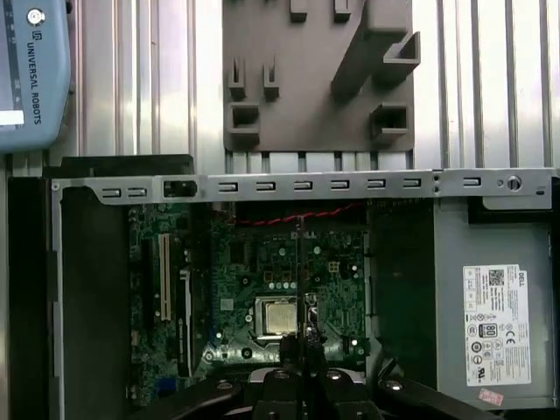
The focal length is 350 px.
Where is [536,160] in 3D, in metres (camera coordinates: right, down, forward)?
(0.289, -0.061, 0.384)

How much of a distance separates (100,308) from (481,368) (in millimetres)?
297

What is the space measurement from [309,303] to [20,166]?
33.9cm

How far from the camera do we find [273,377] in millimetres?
113

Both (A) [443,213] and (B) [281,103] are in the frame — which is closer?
(A) [443,213]

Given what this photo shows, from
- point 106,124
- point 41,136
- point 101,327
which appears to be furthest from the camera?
point 106,124

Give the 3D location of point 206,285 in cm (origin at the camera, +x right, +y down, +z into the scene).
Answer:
(-7.0, 6.8, 33.3)

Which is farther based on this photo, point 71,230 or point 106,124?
point 106,124

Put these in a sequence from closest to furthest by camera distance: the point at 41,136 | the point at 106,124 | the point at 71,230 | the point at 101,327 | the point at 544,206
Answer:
the point at 544,206 < the point at 71,230 < the point at 101,327 < the point at 41,136 < the point at 106,124

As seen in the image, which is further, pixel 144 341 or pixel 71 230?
pixel 144 341

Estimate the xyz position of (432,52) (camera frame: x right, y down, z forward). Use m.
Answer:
(0.172, -0.181, 0.384)

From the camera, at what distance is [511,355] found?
223 millimetres

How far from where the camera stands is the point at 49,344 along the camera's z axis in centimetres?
20.6

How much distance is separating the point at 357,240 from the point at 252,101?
7.30 inches

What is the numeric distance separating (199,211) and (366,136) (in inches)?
7.64

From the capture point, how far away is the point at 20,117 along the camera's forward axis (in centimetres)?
33.1

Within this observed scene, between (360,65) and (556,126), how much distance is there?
0.255 m

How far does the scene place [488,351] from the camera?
223 millimetres

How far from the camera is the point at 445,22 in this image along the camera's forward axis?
1.263 ft

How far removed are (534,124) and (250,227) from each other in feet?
1.190

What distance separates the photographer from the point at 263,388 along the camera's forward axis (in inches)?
4.22

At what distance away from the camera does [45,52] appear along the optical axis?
1.084 ft

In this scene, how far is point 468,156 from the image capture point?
383mm
